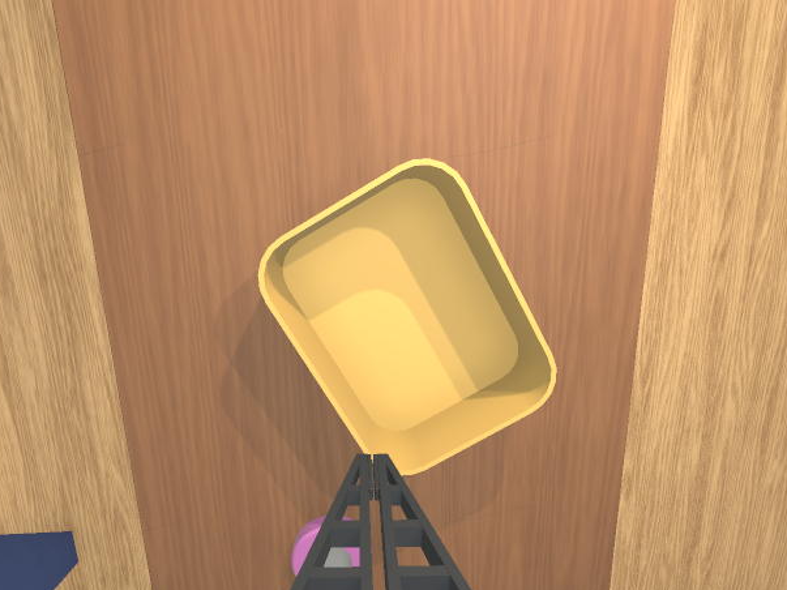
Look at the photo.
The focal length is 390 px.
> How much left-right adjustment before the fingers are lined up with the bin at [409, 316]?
For the bin: 47 millimeters right.
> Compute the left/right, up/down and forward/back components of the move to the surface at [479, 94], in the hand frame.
Move 109 millimeters right, 197 millimeters up and 268 millimeters forward.
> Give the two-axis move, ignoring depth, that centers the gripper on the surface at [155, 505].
You'd go 232 millimeters left and 225 millimeters down.
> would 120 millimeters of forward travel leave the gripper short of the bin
Yes.
